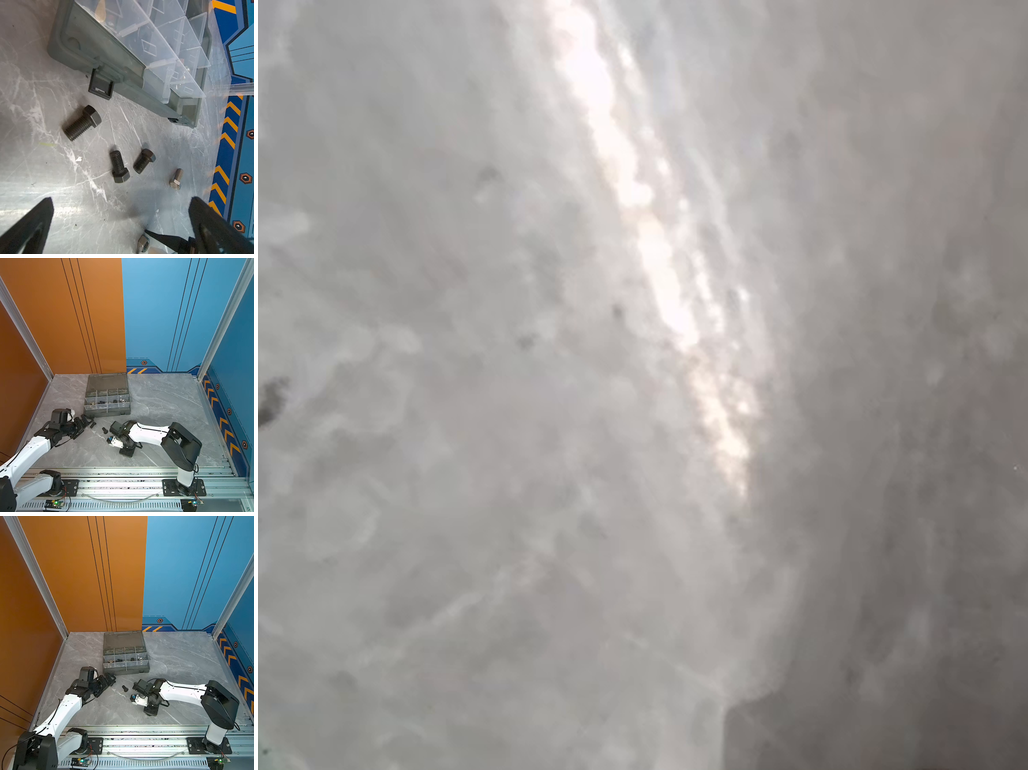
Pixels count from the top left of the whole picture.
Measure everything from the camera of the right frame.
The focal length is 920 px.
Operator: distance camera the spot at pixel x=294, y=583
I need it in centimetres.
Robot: 10.7 centimetres
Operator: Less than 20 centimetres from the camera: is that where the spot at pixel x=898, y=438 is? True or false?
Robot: True
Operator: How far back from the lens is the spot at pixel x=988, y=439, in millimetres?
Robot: 74 millimetres
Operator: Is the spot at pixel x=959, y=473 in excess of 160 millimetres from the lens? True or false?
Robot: False
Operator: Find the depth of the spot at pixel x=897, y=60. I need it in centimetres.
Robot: 6.7 centimetres
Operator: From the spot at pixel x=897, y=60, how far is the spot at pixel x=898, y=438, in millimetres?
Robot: 29 millimetres
